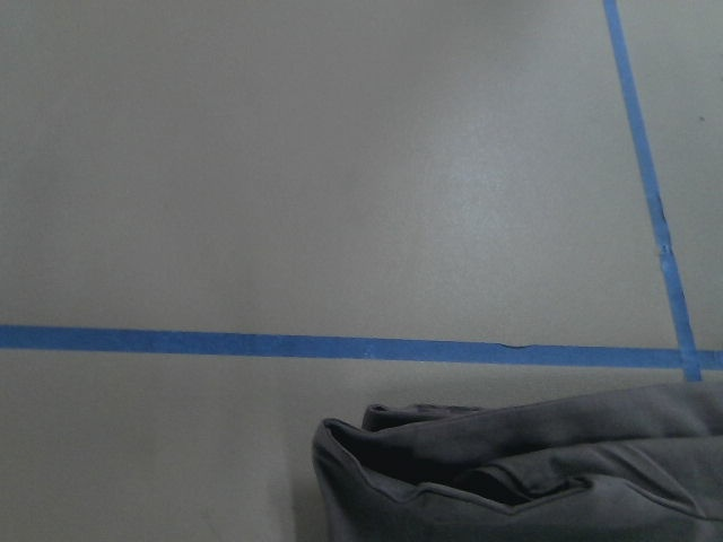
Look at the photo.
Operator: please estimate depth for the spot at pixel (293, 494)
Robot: 0.219 m
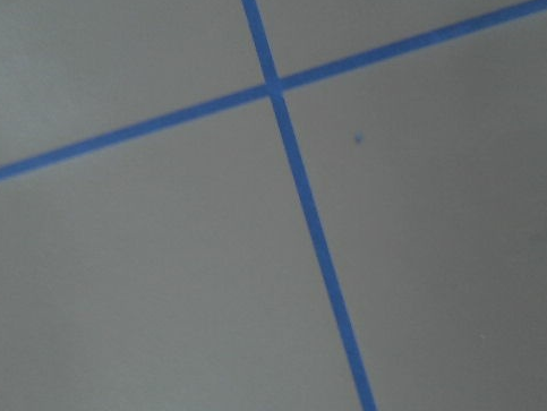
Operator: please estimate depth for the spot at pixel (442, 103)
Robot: 0.373 m
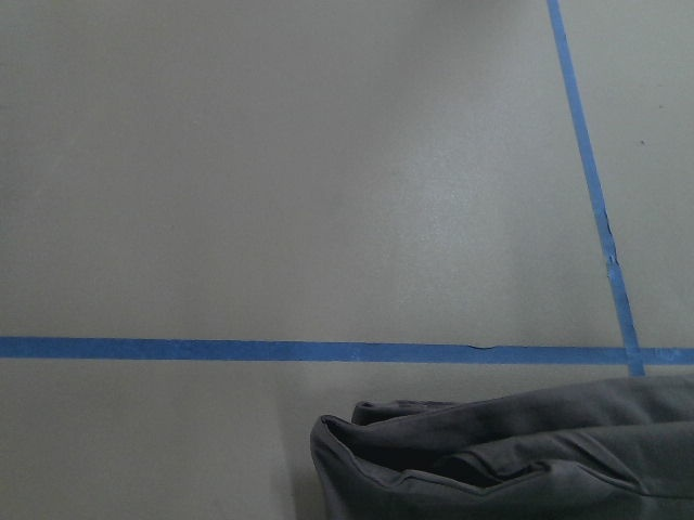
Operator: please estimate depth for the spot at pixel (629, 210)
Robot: 0.334 m
